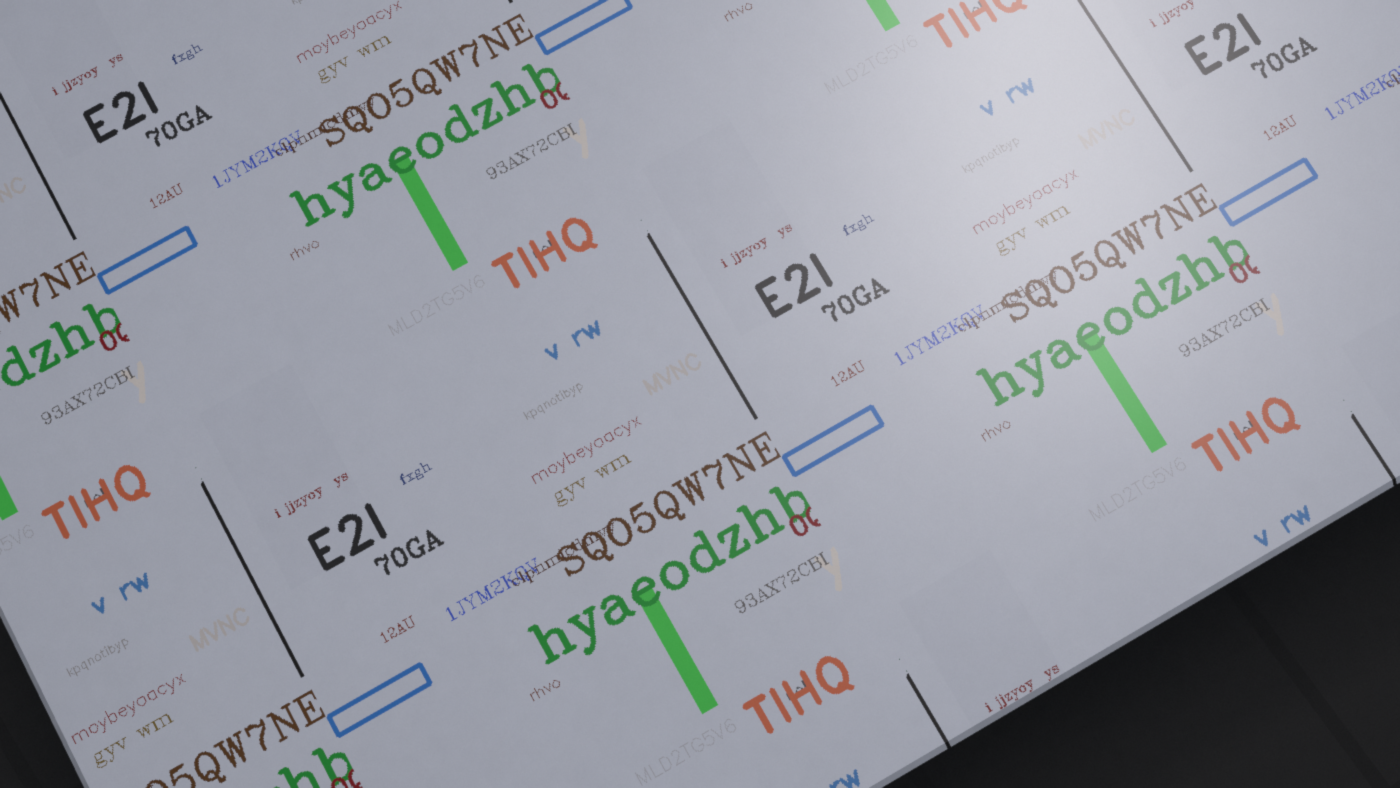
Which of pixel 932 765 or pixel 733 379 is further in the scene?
pixel 932 765

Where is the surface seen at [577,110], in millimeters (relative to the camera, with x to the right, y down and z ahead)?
(-16, -37, 238)

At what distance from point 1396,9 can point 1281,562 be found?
0.09 m

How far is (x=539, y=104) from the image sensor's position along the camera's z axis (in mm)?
238

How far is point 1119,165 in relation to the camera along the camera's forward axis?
0.23 meters

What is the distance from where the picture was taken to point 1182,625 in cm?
28.1

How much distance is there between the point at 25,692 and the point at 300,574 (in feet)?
0.27

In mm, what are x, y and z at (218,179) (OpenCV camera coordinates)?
(-63, -28, 237)

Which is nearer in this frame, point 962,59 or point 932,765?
point 962,59

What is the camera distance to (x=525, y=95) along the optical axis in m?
0.24

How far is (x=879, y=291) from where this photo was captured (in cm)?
23.2

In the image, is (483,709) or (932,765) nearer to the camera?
(483,709)

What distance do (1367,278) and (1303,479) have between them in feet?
0.09

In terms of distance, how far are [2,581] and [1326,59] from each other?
7.15 inches

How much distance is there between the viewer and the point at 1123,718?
10.95 inches

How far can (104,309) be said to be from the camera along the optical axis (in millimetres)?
235

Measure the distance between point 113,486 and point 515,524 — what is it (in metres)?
0.05

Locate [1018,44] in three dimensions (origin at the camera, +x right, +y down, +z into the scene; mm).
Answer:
(42, -46, 238)

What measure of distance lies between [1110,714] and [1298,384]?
0.235ft

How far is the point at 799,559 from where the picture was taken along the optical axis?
226 mm

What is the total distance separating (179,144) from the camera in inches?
9.39
